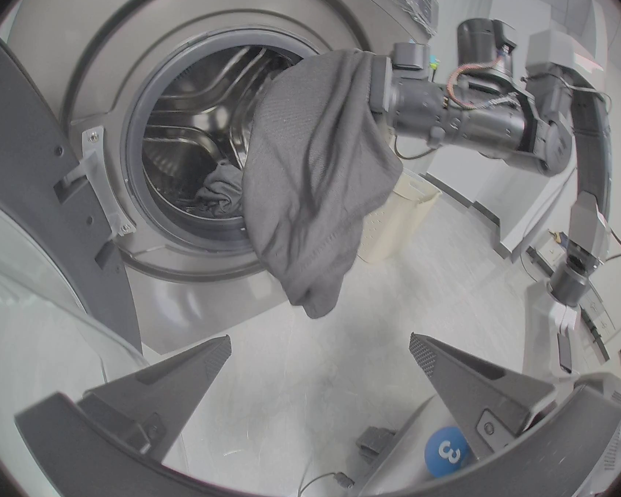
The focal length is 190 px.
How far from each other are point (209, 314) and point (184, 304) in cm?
8.2

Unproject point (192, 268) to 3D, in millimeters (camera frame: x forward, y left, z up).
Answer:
(288, 197, -34)

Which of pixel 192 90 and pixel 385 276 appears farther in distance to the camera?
pixel 385 276

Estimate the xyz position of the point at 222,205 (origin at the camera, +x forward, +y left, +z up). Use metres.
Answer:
(0.371, 0.182, 0.089)

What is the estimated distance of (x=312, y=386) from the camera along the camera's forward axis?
17.59 inches

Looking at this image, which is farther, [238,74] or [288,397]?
[288,397]

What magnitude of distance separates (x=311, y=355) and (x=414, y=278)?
595 millimetres

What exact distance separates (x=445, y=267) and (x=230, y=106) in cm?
118.8

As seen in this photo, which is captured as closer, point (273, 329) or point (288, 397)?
point (288, 397)

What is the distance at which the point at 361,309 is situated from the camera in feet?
2.129

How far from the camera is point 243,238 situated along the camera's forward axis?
0.336 metres

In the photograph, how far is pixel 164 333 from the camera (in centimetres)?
33.9

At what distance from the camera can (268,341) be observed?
0.512m

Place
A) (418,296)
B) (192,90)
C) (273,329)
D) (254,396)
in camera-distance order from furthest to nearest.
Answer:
1. (418,296)
2. (273,329)
3. (254,396)
4. (192,90)

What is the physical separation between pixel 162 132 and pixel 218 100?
0.479 feet

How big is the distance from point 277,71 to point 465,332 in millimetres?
1156

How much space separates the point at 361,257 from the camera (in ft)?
2.688

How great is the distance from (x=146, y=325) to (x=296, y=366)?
38.2 cm

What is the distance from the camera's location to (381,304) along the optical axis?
683mm

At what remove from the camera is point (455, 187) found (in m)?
1.899

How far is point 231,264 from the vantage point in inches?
13.31

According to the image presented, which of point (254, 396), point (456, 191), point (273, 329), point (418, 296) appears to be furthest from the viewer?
point (456, 191)

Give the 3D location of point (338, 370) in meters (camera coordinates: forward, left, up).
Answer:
(0.490, -0.080, -0.351)
